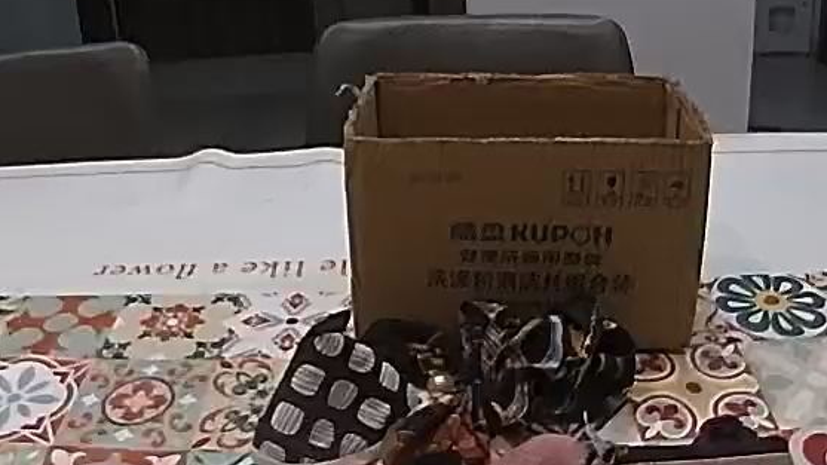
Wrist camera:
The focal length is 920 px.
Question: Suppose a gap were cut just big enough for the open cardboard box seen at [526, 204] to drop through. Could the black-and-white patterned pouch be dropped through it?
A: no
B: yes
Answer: B

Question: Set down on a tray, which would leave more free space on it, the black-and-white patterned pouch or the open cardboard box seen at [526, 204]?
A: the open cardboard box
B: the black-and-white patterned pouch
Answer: B

